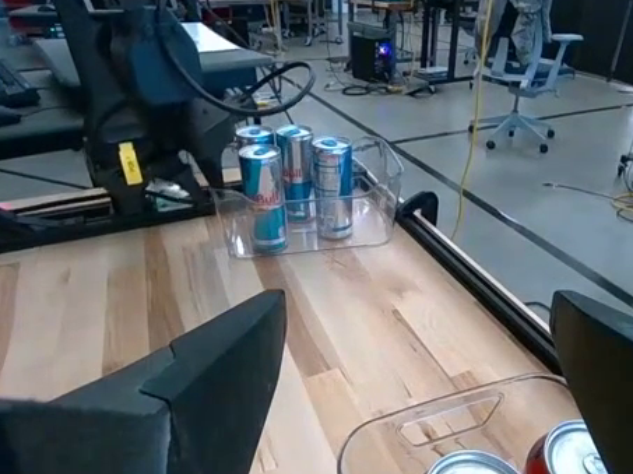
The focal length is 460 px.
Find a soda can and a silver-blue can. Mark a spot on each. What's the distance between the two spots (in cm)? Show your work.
Soda can: at (333, 147), depth ≈ 60.2 cm
Silver-blue can: at (292, 134), depth ≈ 61.5 cm
Difference across the image ≈ 5.9 cm
Depth difference = 61.5 − 60.2 = 1.3 cm
Total distance = √(difference across the image² + depth difference²) = √(5.9² + 1.3²) = 6.0 cm
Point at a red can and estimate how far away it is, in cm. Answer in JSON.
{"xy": [562, 456], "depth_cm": 23.6}
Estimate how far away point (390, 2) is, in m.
5.220
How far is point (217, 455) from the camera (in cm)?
7.2
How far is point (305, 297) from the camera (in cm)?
54.6
